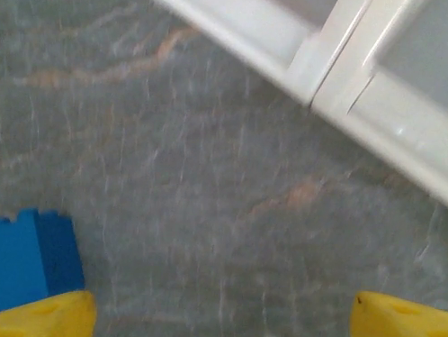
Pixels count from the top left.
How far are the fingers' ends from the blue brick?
That's about 4.5 inches.
